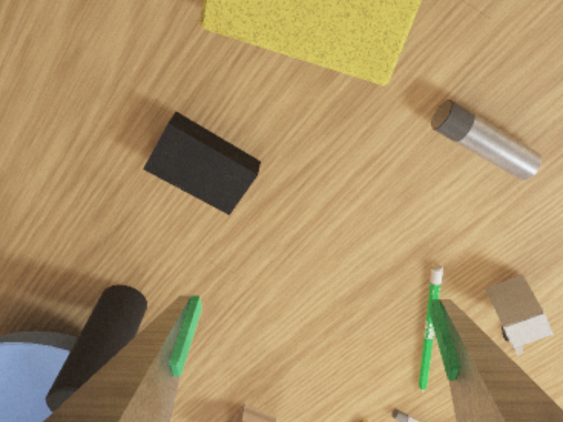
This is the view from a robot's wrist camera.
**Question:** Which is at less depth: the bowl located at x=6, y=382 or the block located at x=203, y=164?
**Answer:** The block

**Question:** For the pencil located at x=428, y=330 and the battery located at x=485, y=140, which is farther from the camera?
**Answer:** The pencil

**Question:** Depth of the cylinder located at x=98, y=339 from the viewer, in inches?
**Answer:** 11.7 inches

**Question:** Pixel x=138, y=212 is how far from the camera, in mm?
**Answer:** 303 millimeters

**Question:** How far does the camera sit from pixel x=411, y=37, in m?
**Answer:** 0.233 meters

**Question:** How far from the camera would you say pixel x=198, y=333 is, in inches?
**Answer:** 14.3 inches

